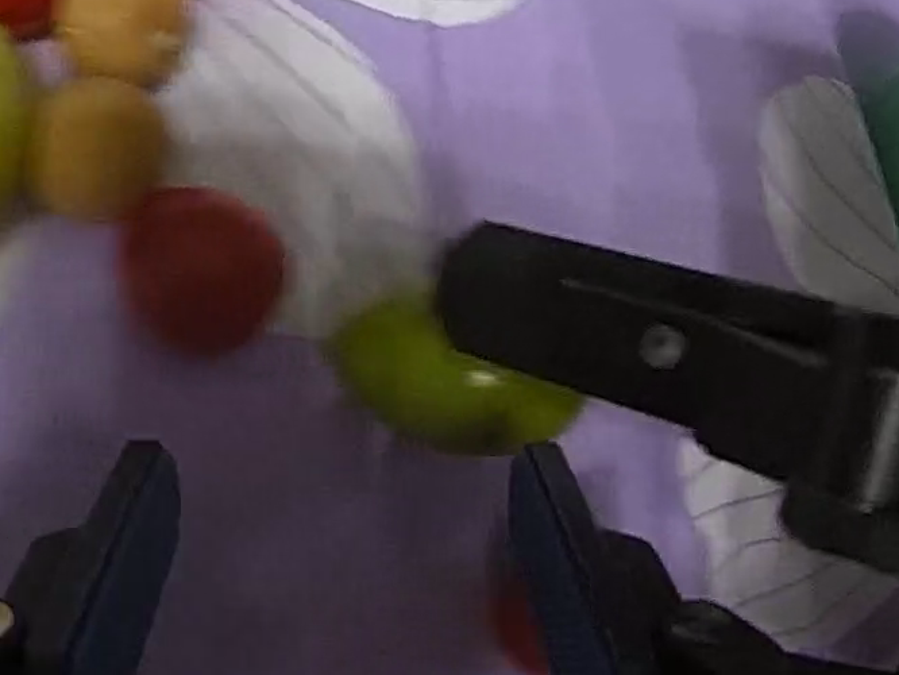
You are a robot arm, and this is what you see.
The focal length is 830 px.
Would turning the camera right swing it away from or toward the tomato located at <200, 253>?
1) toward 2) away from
2
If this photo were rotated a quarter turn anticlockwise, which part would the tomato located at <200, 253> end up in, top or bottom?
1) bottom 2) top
1
